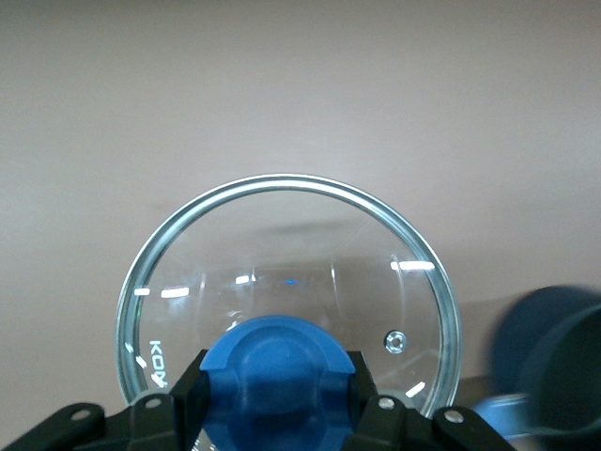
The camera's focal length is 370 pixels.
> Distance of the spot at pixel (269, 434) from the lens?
approx. 13.0 centimeters
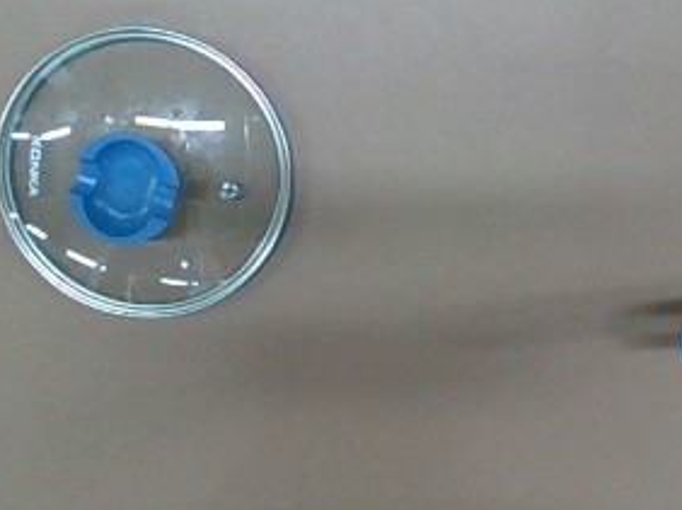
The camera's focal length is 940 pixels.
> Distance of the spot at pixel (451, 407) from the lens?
approx. 59.2 centimeters
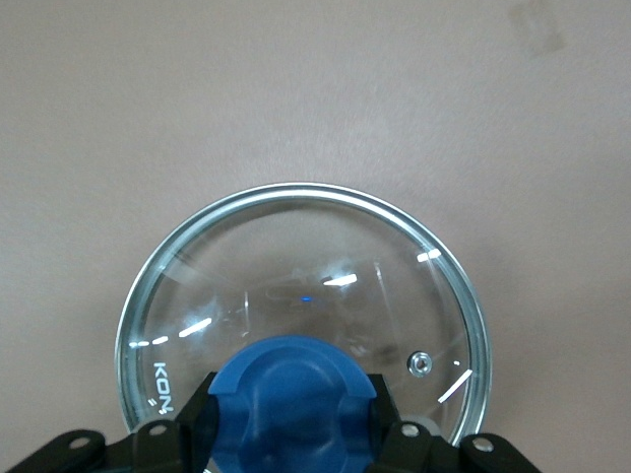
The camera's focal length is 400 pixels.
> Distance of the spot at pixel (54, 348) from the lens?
approx. 20.5 centimeters
